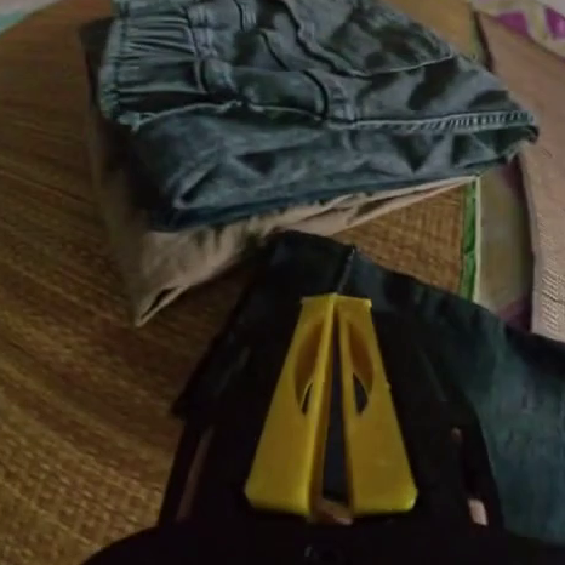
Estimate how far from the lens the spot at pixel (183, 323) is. 287 mm
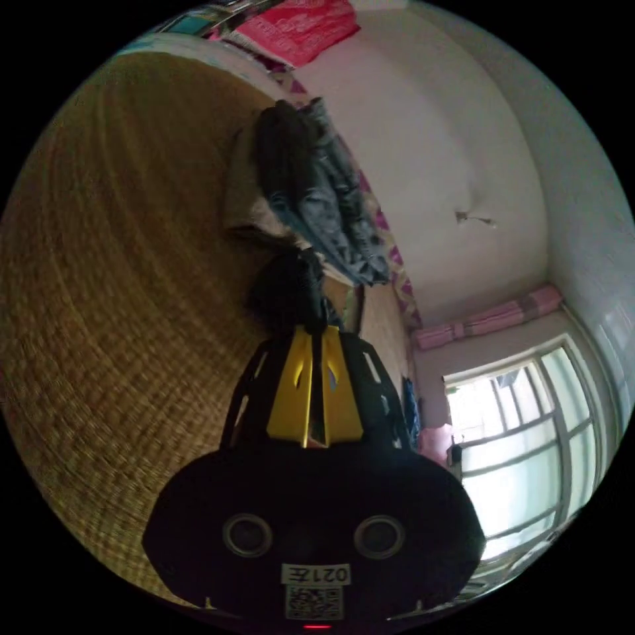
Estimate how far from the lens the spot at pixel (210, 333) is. 166 mm
